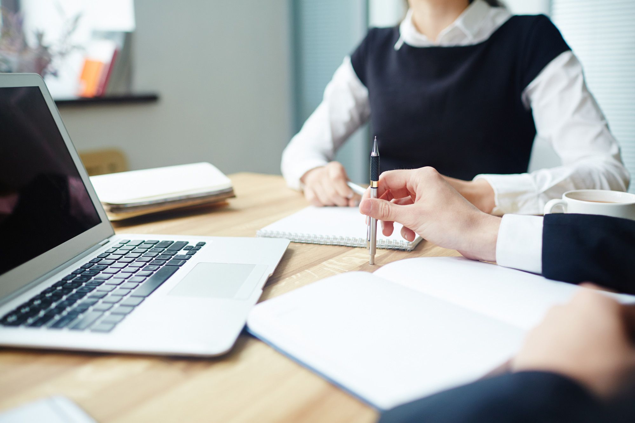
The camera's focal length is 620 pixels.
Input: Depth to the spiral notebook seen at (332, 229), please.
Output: about 80.5 cm
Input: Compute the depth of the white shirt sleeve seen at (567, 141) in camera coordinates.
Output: about 105.5 cm
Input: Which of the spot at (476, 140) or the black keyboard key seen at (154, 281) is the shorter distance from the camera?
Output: the black keyboard key seen at (154, 281)
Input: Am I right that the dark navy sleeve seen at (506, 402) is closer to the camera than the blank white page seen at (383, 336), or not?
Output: yes
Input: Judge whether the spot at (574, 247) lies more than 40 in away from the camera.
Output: no
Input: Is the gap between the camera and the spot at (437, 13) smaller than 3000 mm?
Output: yes
